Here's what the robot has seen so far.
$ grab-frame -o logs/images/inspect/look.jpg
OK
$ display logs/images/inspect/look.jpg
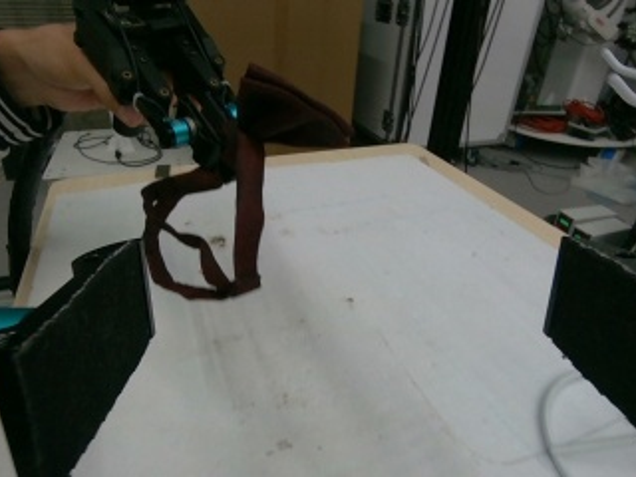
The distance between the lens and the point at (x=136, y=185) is 55.9 centimetres.
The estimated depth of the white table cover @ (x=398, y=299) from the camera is 38.3 centimetres.
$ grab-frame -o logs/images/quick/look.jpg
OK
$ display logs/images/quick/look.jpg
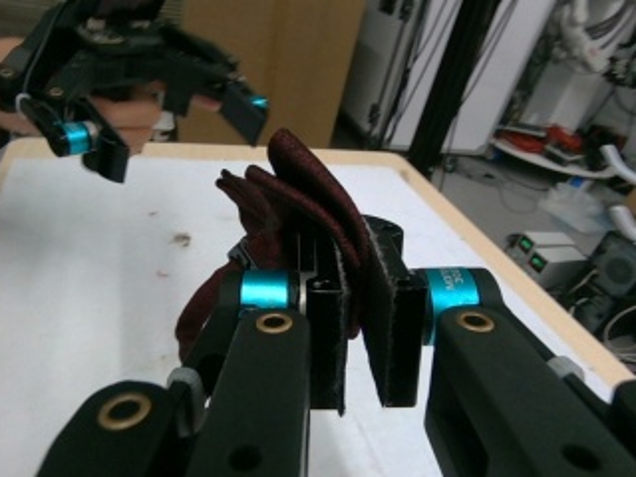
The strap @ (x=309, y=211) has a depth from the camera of 10.1 centimetres.
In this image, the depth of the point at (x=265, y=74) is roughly 190.5 centimetres.
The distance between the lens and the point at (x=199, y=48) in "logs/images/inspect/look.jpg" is 27.5 centimetres.
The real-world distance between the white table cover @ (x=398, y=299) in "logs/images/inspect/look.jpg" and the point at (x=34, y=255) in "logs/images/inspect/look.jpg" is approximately 35.2 centimetres.
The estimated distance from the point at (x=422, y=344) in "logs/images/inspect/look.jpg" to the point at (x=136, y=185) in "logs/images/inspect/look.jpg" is 41.8 centimetres.
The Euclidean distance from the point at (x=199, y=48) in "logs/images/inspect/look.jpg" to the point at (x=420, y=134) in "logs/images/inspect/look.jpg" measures 203.3 centimetres.
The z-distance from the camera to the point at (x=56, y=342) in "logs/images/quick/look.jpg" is 29.9 centimetres.
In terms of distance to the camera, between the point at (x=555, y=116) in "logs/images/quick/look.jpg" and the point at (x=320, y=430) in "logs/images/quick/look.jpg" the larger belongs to the point at (x=555, y=116) in "logs/images/quick/look.jpg".
